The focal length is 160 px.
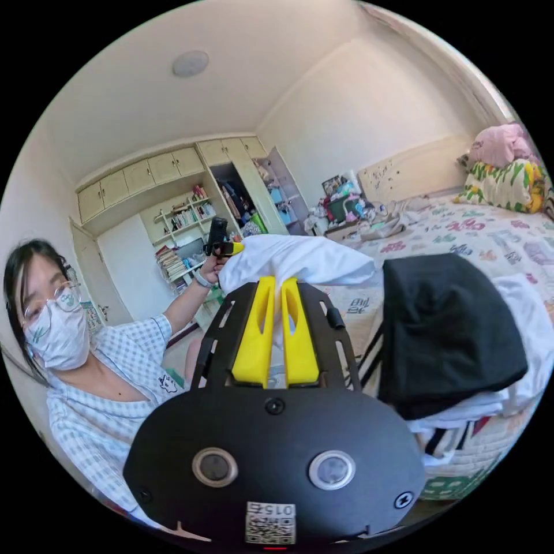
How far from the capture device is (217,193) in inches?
94.84

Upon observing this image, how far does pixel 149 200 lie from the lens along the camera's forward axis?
2.066 m

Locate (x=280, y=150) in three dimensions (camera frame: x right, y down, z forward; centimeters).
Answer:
(6.8, -243.2, 249.5)

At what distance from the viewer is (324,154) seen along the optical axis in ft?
6.738

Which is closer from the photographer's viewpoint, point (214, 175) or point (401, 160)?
point (401, 160)

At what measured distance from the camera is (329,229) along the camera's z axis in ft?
7.280

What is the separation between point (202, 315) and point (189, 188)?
2.303 metres

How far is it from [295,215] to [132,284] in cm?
326.9

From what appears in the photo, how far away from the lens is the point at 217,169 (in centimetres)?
234.7

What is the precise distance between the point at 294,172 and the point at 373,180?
1437 mm

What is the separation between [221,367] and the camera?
0.060m

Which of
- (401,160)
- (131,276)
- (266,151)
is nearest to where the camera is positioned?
(401,160)

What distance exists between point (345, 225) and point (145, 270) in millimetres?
3246

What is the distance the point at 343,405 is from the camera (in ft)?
0.139

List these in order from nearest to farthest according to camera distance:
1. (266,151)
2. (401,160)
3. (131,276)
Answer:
(401,160) < (131,276) < (266,151)

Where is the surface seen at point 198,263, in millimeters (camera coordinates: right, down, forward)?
(-1190, -253, 2306)

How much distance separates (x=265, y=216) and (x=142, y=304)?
8.764 ft

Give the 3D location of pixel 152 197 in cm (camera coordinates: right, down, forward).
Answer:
(-210.2, -139.3, 205.8)

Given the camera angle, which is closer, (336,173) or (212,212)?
(336,173)

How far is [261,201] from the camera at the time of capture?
8.856 ft

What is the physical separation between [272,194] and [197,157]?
60.96 inches

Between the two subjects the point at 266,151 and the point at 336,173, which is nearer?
the point at 336,173

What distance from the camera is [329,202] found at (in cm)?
215.4
